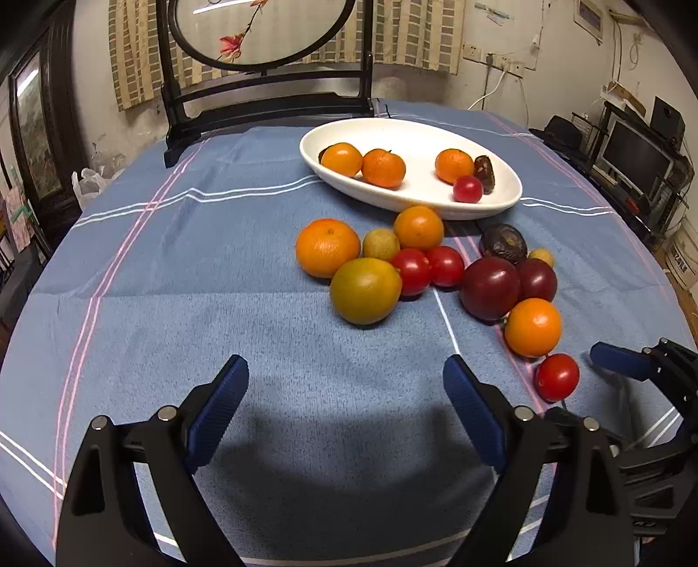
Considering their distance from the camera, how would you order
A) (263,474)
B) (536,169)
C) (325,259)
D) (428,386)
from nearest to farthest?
(263,474) < (428,386) < (325,259) < (536,169)

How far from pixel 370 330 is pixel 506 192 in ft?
0.736

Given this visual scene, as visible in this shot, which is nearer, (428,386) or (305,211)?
(428,386)

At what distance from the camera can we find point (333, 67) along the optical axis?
80.4 cm

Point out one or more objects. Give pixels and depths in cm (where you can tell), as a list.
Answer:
- white oval bowl (419, 140): 33.8 cm
- monitor (633, 153)
- black wooden chair (262, 109): 36.9 cm
- red tomato (468, 189): 22.0 cm

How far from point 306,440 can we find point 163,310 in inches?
5.27

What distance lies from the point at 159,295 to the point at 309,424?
14.6 cm

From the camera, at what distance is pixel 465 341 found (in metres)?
0.152

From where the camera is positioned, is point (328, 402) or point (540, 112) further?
point (540, 112)

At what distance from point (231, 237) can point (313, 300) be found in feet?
0.323

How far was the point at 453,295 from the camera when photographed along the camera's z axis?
17.6 cm

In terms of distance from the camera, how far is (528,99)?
2.744ft

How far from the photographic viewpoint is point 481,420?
7.2 centimetres

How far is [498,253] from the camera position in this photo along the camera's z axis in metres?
0.180

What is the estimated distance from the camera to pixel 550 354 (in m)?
0.142

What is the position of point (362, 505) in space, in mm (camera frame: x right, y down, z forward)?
(8, 101, 94)

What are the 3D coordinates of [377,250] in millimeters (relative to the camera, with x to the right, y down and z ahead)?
(22, -24, 177)

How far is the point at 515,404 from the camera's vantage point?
12.0 cm
